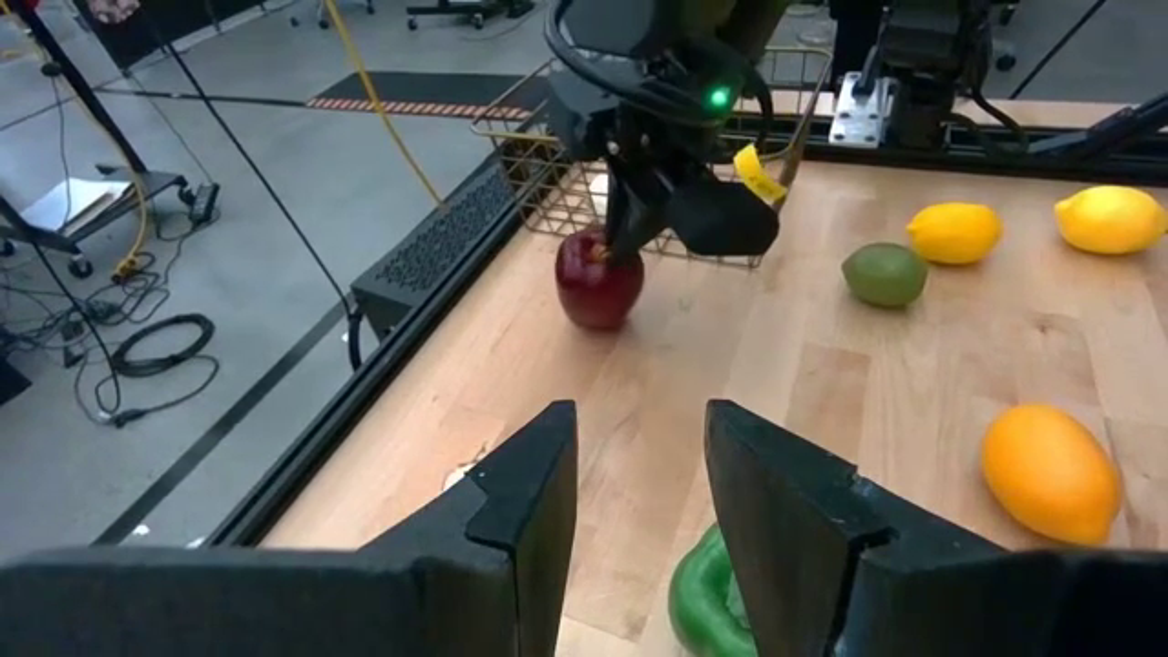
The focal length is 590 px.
Query: Wedging a spacer between the lemon at (955,229) and the apple at (597,283), should it be placed just right or left of the lemon at (955,229) in the image?
Result: left
Query: If you slide a card upward over the picture from the bottom, which of the lemon at (955,229) or the green pepper at (707,614) disappears later?
Result: the lemon
Query: Seen from behind a backlit sign showing this photo, does the apple at (597,283) appear to the left or right of the lemon at (955,229)?
Result: right
Query: If you swept your eyes down from the top edge of the picture, which of the green pepper at (707,614) or the lemon at (955,229) would you come to first?
Result: the lemon
